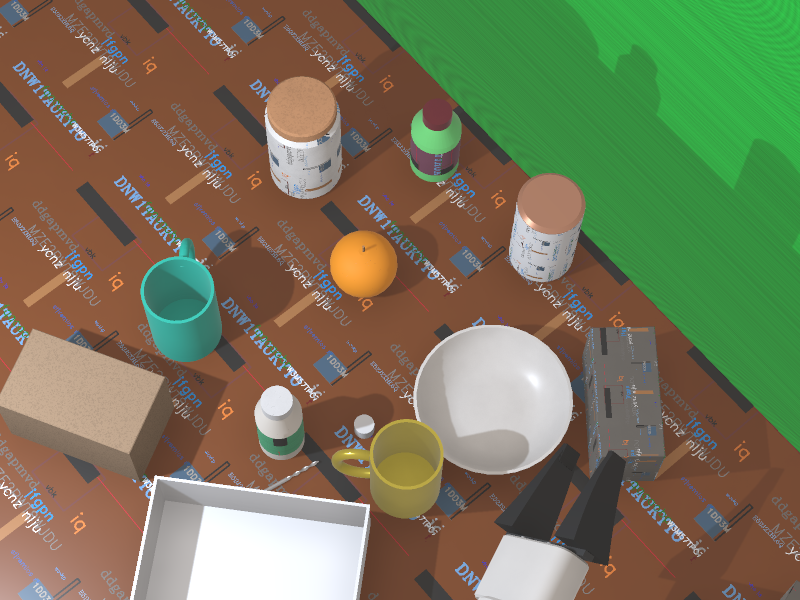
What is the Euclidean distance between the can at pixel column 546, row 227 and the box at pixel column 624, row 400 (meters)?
~0.18 m

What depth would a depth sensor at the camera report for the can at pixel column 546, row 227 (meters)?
~1.72 m

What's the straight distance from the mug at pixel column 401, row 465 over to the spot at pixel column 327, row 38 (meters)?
~0.49 m

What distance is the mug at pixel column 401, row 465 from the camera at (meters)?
~1.75 m

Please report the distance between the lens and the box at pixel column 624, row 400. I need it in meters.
~1.70 m

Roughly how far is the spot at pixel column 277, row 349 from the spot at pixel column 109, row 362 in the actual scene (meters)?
~0.18 m

